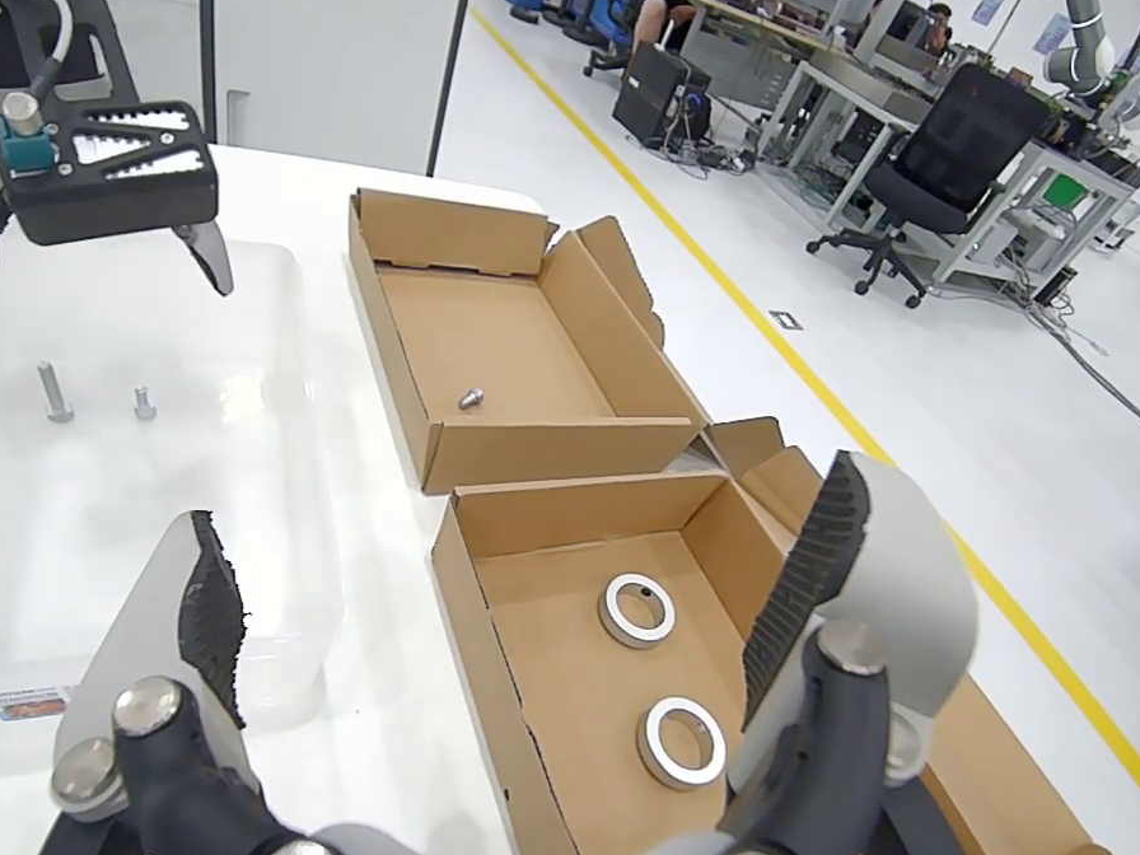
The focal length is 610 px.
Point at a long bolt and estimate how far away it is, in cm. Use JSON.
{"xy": [60, 414], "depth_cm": 38.2}
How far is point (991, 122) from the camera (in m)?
2.763
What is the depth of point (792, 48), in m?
3.716
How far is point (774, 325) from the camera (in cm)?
248.3
